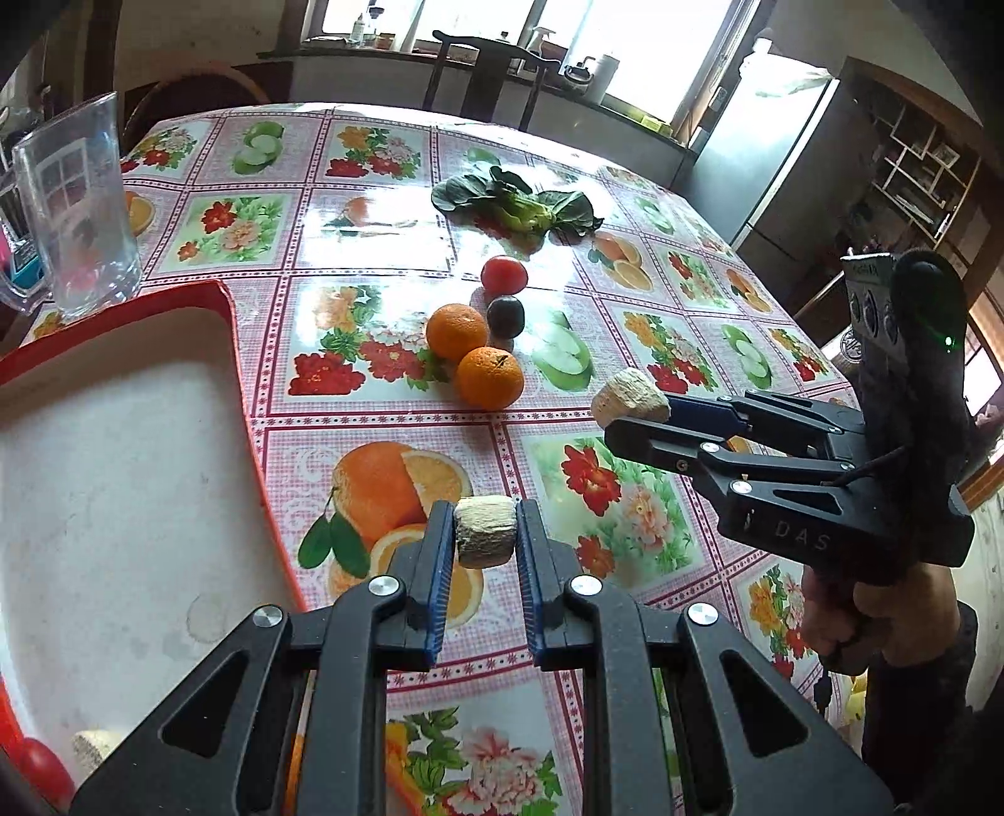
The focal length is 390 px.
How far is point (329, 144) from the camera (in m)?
0.302
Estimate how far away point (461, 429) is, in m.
0.201
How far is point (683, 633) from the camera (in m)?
0.063
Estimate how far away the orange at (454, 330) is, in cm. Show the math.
Actual span ~ 3.4 cm
Opposite edges: (429, 347), (480, 314)
Span in pixels = sqrt((480 - 429)**2 + (347 - 314)**2) = 61 px
Depth = focal length * actual span / span in pixels = 390 * 3.4 / 61 = 21.7 cm
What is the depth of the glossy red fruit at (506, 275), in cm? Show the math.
Actual span ~ 3.2 cm
Opposite edges: (481, 277), (527, 274)
Span in pixels = sqrt((527 - 481)**2 + (277 - 274)**2) = 46 px
Depth = focal length * actual span / span in pixels = 390 * 3.2 / 46 = 27.1 cm
